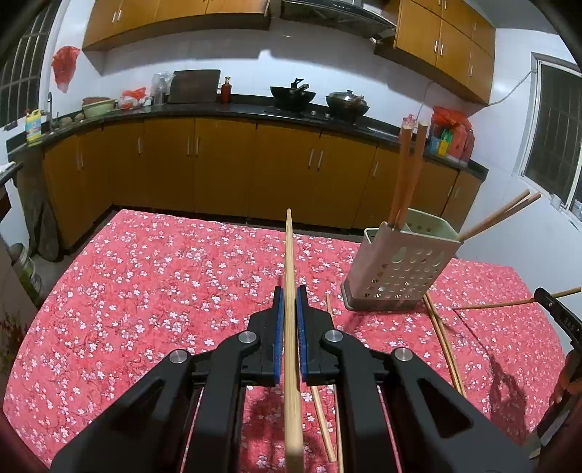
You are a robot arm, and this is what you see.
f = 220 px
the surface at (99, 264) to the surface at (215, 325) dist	9.0 in
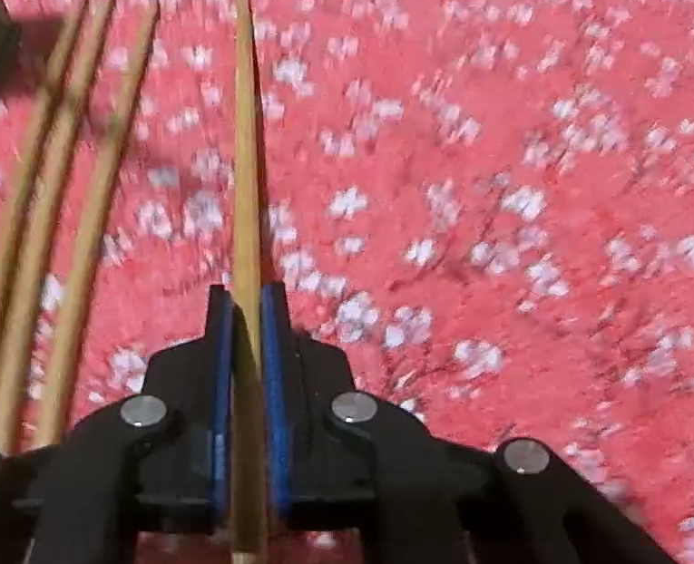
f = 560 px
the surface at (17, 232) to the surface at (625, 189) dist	7.9 in
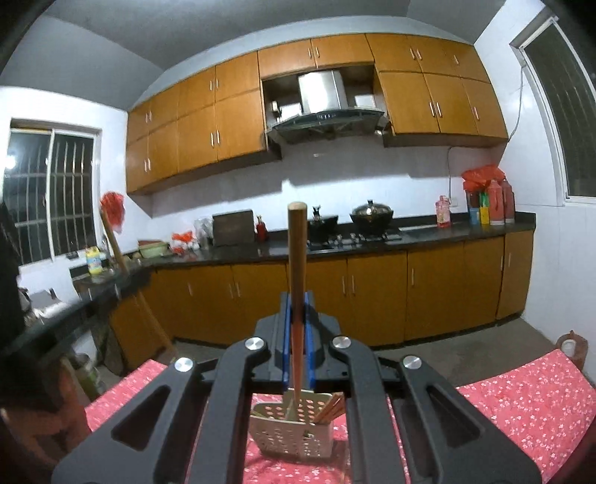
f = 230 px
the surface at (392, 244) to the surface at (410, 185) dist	30.0 in
